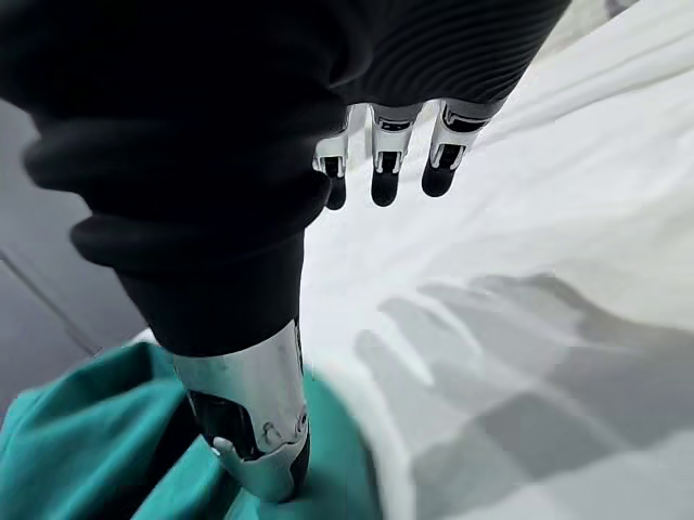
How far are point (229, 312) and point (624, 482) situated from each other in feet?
0.364

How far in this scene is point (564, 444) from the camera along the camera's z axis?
0.328 feet

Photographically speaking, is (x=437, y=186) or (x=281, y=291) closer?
(x=281, y=291)

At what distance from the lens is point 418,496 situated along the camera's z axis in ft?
0.364

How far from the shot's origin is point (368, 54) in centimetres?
6.4

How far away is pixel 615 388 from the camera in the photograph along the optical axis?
0.105 m

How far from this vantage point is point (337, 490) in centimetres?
11.7

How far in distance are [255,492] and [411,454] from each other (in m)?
0.060

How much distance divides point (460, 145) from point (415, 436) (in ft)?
0.399

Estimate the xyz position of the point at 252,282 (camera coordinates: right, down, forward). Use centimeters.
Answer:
(-1.7, 0.2, 6.6)

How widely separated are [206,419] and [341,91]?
8.5 cm

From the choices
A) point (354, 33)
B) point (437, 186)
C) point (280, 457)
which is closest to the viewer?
point (354, 33)

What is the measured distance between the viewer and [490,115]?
116mm

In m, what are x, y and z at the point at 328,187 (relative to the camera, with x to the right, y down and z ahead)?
(-0.002, -0.018, 0.069)

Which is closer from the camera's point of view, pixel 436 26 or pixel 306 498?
pixel 436 26

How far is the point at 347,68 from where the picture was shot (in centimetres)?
6.2

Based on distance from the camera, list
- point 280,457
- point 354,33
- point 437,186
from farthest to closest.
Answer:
point 437,186 > point 280,457 > point 354,33

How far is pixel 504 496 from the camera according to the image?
97 millimetres

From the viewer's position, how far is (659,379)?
0.099 meters

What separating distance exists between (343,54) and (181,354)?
69 mm

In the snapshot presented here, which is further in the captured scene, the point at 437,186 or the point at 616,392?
the point at 437,186

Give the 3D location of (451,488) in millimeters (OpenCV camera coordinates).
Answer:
(37, 72, 108)

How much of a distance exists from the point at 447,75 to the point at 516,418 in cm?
11.2
